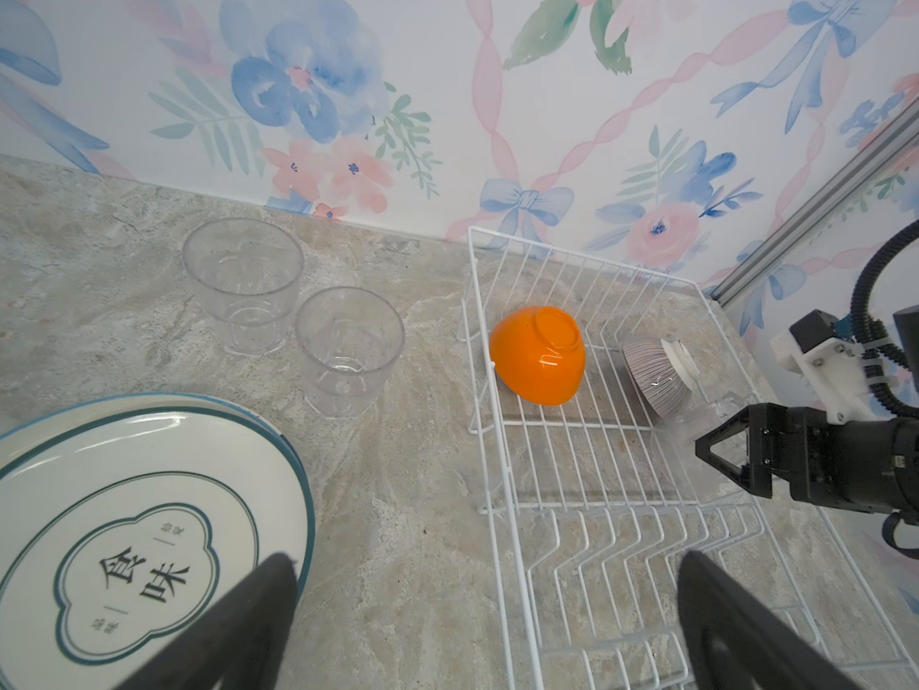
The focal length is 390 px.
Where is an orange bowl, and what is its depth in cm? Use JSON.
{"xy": [537, 346], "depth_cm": 40.9}
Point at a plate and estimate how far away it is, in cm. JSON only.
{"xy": [126, 505], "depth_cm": 24.5}
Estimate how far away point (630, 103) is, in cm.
49.9
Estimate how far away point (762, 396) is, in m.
0.654
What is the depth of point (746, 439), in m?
0.323
